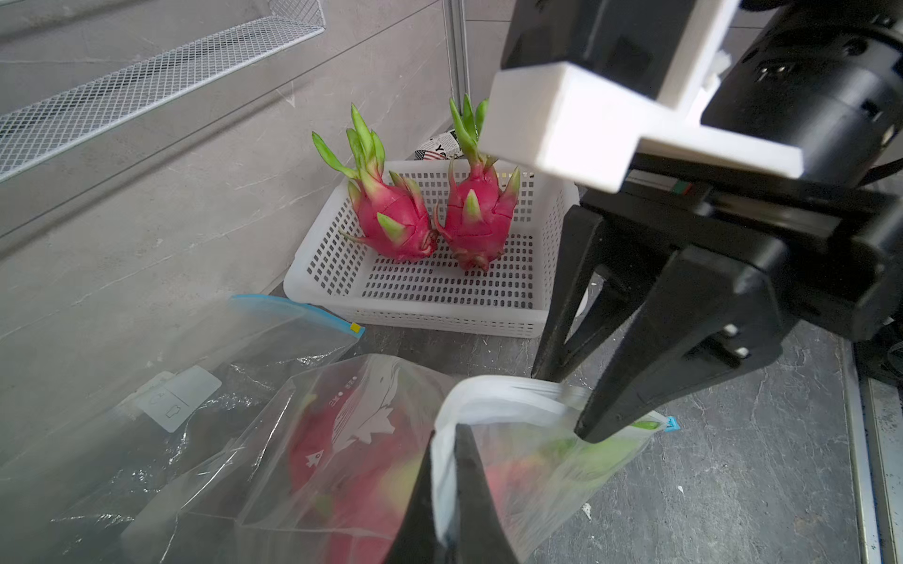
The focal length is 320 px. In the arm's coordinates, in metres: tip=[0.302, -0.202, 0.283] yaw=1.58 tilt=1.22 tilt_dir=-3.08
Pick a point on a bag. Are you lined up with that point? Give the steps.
Bag: pixel (76, 486)
Spot straight below the gripper: (494, 538)
Offset right in the image ~ -0.363 m
Offset up in the image ~ 0.030 m
Image right, in the arm's axes = (cos(yaw), sin(yaw)) = (cos(1.58), sin(1.58)) = (-0.009, 1.000)
Image up, in the arm's axes = (-sin(yaw), cos(yaw)) = (-1.000, -0.009)
Move = offset right * image right + offset up * image up = -0.363 * (-0.009, 1.000) + 0.030 * (-1.000, -0.009) = (-0.027, -0.363) m
New position = tip + move = (0.302, -0.202) + (-0.027, -0.363) = (0.275, -0.565) m
Length of the move = sqrt((-0.027)**2 + (-0.363)**2) = 0.364 m
Lined up (within 0.02 m)? 0.364 >= 0.02, so no
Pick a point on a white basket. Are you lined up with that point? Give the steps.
White basket: pixel (509, 290)
Spot straight below the gripper: (494, 538)
Offset right in the image ~ 0.047 m
Offset up in the image ~ 0.261 m
Image right, in the arm's axes = (cos(yaw), sin(yaw)) = (cos(1.58), sin(1.58)) = (-0.009, 1.000)
Image up, in the arm's axes = (-sin(yaw), cos(yaw)) = (-1.000, -0.009)
Move = offset right * image right + offset up * image up = 0.047 * (-0.009, 1.000) + 0.261 * (-1.000, -0.009) = (-0.261, 0.045) m
New position = tip + move = (0.302, -0.202) + (-0.261, 0.045) = (0.041, -0.157) m
Length of the move = sqrt((-0.261)**2 + 0.045**2) = 0.265 m
Lined up (within 0.02 m)? 0.265 >= 0.02, so no
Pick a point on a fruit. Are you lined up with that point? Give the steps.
Fruit: pixel (390, 208)
Spot straight below the gripper: (494, 538)
Offset right in the image ~ -0.107 m
Offset up in the image ~ 0.331 m
Image right, in the arm's axes = (cos(yaw), sin(yaw)) = (cos(1.58), sin(1.58)) = (-0.009, 1.000)
Image up, in the arm's axes = (-sin(yaw), cos(yaw)) = (-1.000, -0.009)
Move = offset right * image right + offset up * image up = -0.107 * (-0.009, 1.000) + 0.331 * (-1.000, -0.009) = (-0.330, -0.110) m
New position = tip + move = (0.302, -0.202) + (-0.330, -0.110) = (-0.028, -0.312) m
Length of the move = sqrt((-0.330)**2 + (-0.110)**2) = 0.348 m
Lined up (within 0.02 m)? 0.348 >= 0.02, so no
